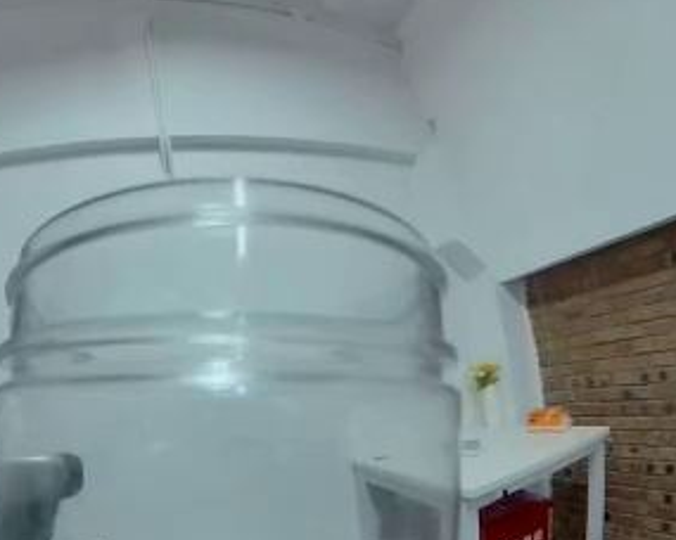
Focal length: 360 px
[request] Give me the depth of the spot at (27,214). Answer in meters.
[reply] About 1.033 meters
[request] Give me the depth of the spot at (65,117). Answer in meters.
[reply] About 1.196 meters
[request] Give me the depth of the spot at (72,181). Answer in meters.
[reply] About 1.156 meters
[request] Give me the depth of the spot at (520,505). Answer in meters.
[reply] About 1.106 meters
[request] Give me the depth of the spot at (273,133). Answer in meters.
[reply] About 1.573 meters
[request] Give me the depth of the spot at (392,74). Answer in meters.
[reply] About 2.106 meters
